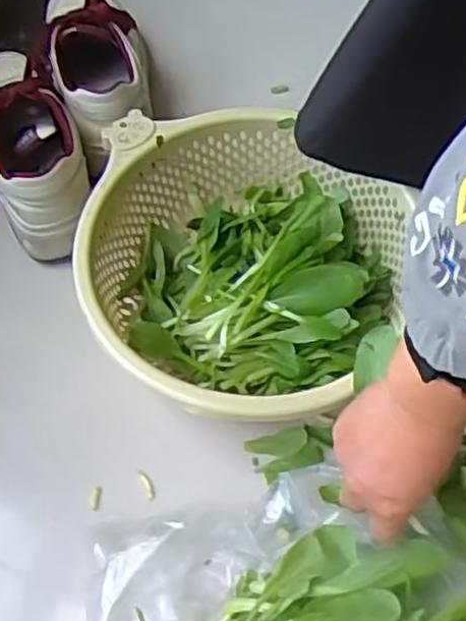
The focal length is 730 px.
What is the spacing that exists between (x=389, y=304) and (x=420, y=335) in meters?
0.259

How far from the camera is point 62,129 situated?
2.289 feet

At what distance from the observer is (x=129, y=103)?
712 millimetres

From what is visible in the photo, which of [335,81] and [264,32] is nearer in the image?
[335,81]

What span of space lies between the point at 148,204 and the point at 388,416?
1.112ft

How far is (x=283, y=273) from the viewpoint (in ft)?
1.980

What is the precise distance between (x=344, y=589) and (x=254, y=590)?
7.0 centimetres

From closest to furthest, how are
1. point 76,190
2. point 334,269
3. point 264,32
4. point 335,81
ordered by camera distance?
point 335,81, point 334,269, point 76,190, point 264,32

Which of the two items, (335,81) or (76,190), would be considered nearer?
(335,81)

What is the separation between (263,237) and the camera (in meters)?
0.688

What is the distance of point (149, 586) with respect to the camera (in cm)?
51.9

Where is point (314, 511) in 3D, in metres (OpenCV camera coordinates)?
(0.060, 0.149, 0.541)

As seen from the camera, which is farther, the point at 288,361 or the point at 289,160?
the point at 289,160

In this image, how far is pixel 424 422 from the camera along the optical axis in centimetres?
43.9

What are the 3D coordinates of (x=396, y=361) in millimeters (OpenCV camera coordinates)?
(97, 31, 439)

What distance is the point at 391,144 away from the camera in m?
0.547

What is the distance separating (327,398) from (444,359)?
151mm

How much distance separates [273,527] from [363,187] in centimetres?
30.8

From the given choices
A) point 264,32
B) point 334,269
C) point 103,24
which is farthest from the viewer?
point 264,32

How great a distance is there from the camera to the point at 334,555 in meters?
0.513

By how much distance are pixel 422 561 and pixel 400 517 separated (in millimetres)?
55

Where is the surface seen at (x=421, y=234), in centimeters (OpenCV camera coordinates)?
(9.7, -3.9, 37.8)

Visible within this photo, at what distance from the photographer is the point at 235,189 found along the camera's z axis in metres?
0.730
